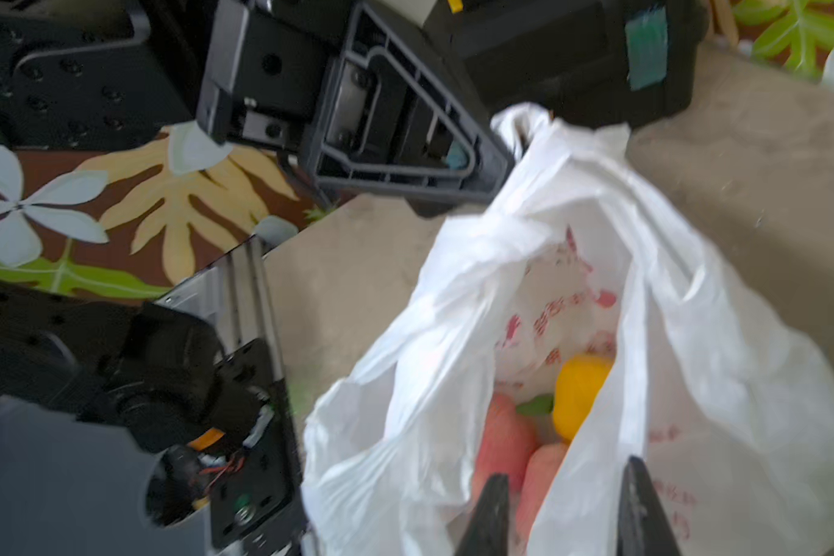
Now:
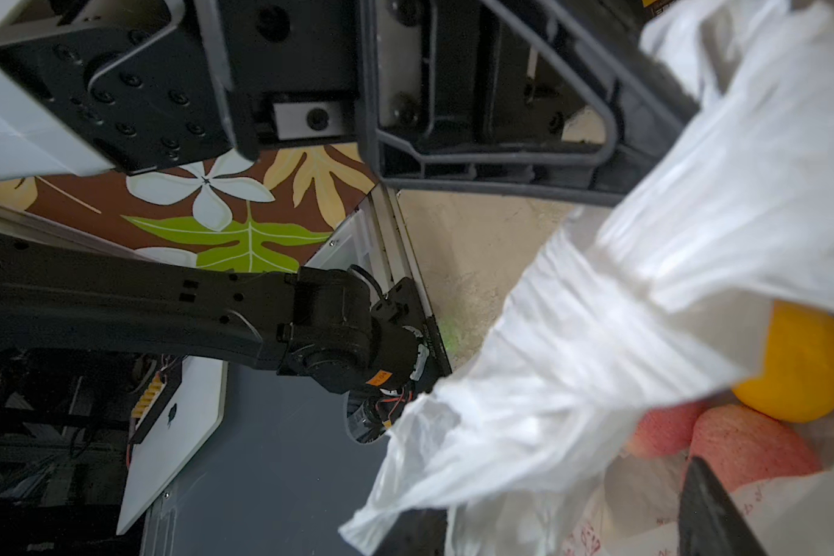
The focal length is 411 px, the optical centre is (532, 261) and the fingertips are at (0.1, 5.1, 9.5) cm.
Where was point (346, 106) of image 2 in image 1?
[296, 127]
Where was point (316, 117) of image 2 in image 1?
[272, 129]
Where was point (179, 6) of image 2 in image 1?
[145, 28]
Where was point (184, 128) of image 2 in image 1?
[101, 119]
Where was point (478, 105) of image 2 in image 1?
[393, 147]
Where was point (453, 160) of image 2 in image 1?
[374, 169]
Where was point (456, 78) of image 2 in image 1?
[382, 127]
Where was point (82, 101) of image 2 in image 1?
out of view
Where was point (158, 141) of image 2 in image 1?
[65, 124]
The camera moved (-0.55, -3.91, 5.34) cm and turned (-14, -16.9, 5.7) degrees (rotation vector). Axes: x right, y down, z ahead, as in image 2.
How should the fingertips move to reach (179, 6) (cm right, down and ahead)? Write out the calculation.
Match in image 1: (145, 28)
Lens distortion: small
Corrected for the turn = (145, 28) rotated by (14, 16.9, -5.7) degrees = (268, -21)
Shift in x = 268 - 179 = 89 px
Pixels from centre = 268 - 532 = -264 px
Depth = (focal length * move right - pixels from centre * move ahead) / shift = (411 * (-0.55) - (-264) * 5.34) / 89 = (-226.05 - (-1409.76)) / 89 = 1183.71 / 89 = 13.3 cm
Right of the camera ~ -11.5 cm
Down from the camera ~ -7.7 cm
From the fingertips = (right, down, depth) - fingertips = (-11.5, -7.7, 13.3) - (0.1, 5.1, 9.5) = (-11.6, -12.8, 3.8) cm
Between the fingers? no
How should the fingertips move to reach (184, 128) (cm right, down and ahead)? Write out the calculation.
Match in image 1: (101, 119)
Lens distortion: small
Corrected for the turn = (101, 119) rotated by (14, 16.9, -5.7) degrees = (261, 77)
Shift in x = 261 - 184 = 77 px
Pixels from centre = 261 - 532 = -271 px
Depth = (focal length * move right - pixels from centre * move ahead) / shift = (411 * (-0.55) - (-271) * 5.34) / 77 = (-226.05 - (-1447.14)) / 77 = 1221.09 / 77 = 15.9 cm
Right of the camera ~ -13.5 cm
Down from the camera ~ -4.8 cm
From the fingertips = (right, down, depth) - fingertips = (-13.5, -4.8, 15.9) - (0.1, 5.1, 9.5) = (-13.6, -9.9, 6.4) cm
Between the fingers? no
